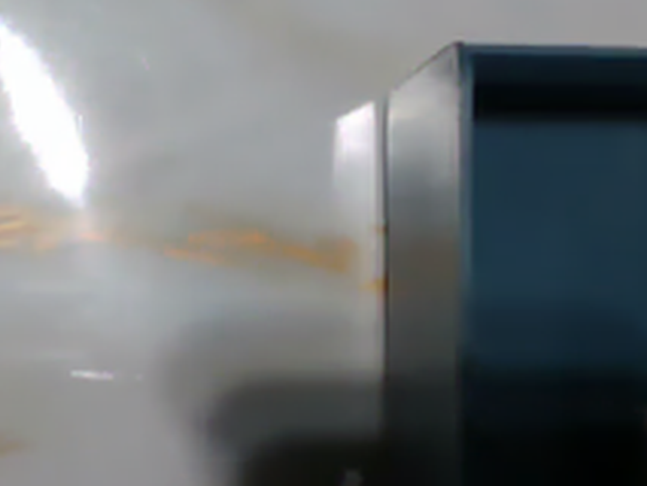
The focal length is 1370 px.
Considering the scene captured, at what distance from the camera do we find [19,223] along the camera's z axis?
29.4 centimetres

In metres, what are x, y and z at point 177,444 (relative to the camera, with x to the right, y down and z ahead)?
(-0.032, 0.044, 0.298)

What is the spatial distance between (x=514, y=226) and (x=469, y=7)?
6.1 cm

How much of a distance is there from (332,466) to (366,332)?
0.030 m

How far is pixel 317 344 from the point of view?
30.4 centimetres

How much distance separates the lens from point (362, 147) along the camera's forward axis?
30.6 centimetres

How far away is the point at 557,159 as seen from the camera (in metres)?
0.275

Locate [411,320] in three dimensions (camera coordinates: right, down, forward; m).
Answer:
(0.016, 0.014, 0.256)

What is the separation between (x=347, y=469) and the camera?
30.4 centimetres

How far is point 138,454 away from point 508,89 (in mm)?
112

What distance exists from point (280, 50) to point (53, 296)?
0.074m

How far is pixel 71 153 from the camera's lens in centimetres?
29.6

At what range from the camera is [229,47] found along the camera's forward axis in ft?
0.989

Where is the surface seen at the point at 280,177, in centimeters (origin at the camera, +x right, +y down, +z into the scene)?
(-0.9, -1.4, 30.3)

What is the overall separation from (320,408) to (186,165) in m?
0.061

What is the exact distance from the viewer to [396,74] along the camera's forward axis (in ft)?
1.008

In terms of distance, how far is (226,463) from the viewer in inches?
11.81

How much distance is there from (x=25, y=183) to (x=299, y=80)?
64 mm
